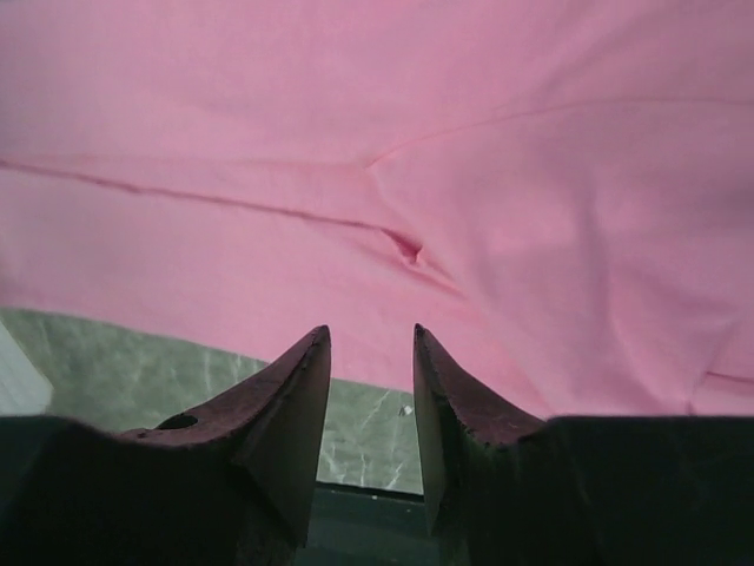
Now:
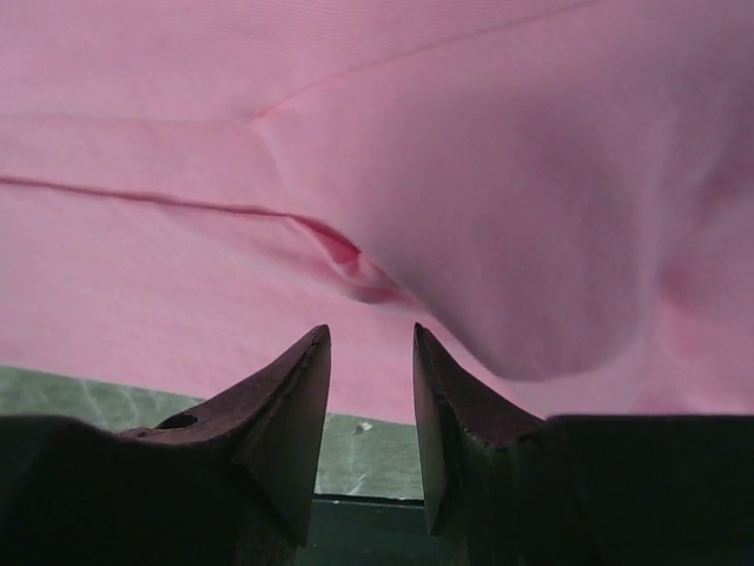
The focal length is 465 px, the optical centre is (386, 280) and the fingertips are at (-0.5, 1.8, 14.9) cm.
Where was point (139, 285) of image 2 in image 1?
[274, 275]
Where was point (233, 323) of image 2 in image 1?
[327, 305]
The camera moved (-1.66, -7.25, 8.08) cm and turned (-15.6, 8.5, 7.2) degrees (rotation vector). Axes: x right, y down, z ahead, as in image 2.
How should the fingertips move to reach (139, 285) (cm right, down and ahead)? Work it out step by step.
In image 1: (274, 275)
Lens distortion: small
With the camera's turn undone = (274, 275) rotated by (15.6, -8.5, -7.2) degrees = (183, 162)
Parallax in y = 162 − 285 = -123 px
Pixels from centre = 162 − 280 = -118 px
Depth = (focal length × move down − pixels from centre × move ahead) ÷ parallax = (465 × (-7.25) − (-118) × 8.08) ÷ (-123) = (-3371.25 − (-953.44)) ÷ (-123) = -2417.81 ÷ (-123) = 19.7 cm
Right of the camera = (x − centre x) × depth ÷ focal length = (139 − 386) × 19.7 ÷ 465 = -10.5 cm
Down from the camera = (y − centre y) × depth ÷ focal length = (285 − 280) × 19.7 ÷ 465 = 0.2 cm
Offset = (right, down, depth) − fingertips = (-10.5, 0.2, 19.7) − (-0.5, 1.8, 14.9) = (-10.0, -1.6, 4.8) cm
Would closing now pinch that exact spot? no
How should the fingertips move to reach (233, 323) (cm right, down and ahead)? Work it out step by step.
In image 1: (327, 305)
Lens distortion: small
With the camera's turn undone = (327, 305) rotated by (15.6, -8.5, -7.2) degrees = (248, 188)
Parallax in y = 188 − 323 = -135 px
Pixels from centre = 188 − 280 = -92 px
Depth = (focal length × move down − pixels from centre × move ahead) ÷ parallax = (465 × (-7.25) − (-92) × 8.08) ÷ (-135) = (-3371.25 − (-743.36)) ÷ (-135) = -2627.89 ÷ (-135) = 19.5 cm
Right of the camera = (x − centre x) × depth ÷ focal length = (233 − 386) × 19.5 ÷ 465 = -6.4 cm
Down from the camera = (y − centre y) × depth ÷ focal length = (323 − 280) × 19.5 ÷ 465 = 1.8 cm
Offset = (right, down, depth) − fingertips = (-6.4, 1.8, 19.5) − (-0.5, 1.8, 14.9) = (-5.9, 0.0, 4.6) cm
Would closing now pinch that exact spot? no
